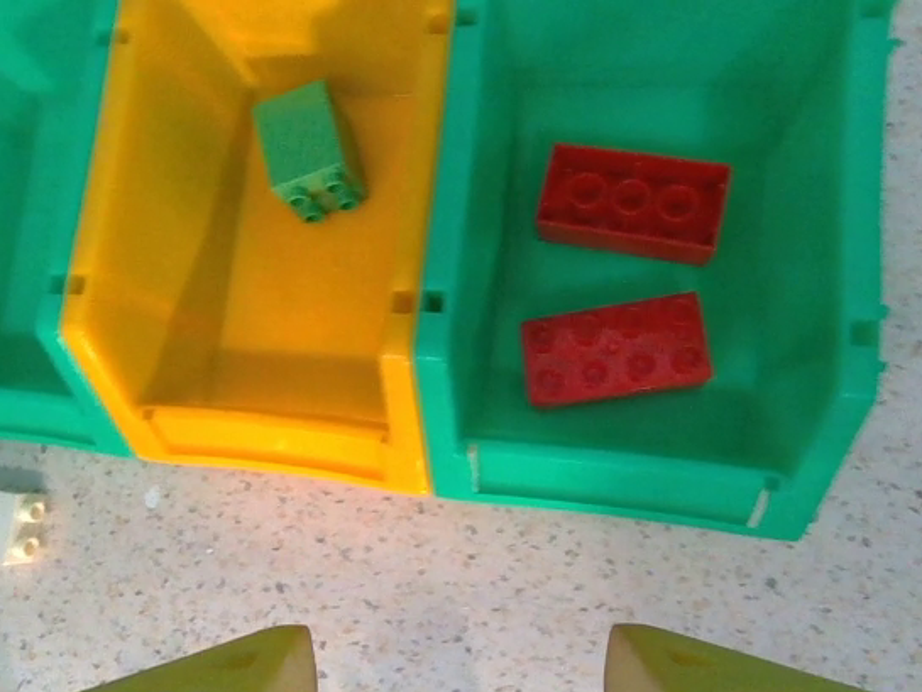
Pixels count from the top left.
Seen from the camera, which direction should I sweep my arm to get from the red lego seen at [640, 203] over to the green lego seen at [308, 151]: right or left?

left

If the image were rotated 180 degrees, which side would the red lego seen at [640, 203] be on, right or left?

left

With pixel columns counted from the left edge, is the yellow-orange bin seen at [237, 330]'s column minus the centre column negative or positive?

negative

